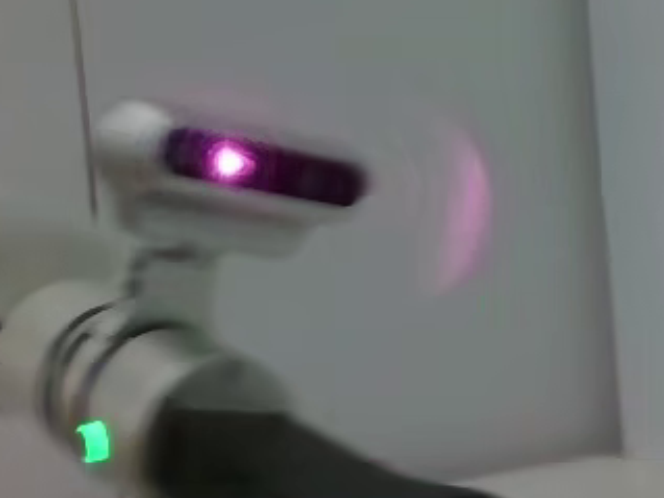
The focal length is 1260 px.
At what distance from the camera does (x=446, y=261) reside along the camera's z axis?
2.859 ft

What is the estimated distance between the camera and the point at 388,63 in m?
0.845

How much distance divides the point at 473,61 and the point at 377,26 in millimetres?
72

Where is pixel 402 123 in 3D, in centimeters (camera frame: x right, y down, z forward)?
(4.8, -8.5, 85.2)

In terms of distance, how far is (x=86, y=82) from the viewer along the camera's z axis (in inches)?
31.40

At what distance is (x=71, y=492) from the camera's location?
83.0cm

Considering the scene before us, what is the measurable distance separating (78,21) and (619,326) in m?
0.422

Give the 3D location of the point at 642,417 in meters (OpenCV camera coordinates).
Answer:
(0.213, 0.115, 0.874)

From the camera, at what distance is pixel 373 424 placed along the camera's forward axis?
2.868ft

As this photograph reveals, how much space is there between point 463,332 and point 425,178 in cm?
11.1

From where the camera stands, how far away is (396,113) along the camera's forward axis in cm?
85.0

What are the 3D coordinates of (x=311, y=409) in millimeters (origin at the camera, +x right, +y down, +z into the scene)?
(-14, 108, 862)

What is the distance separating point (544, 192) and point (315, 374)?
203 mm

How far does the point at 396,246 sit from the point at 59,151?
9.21 inches

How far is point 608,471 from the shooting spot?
0.848 meters

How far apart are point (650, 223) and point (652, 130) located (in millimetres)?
63

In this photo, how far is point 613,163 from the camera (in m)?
0.864

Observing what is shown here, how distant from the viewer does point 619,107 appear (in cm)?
84.6
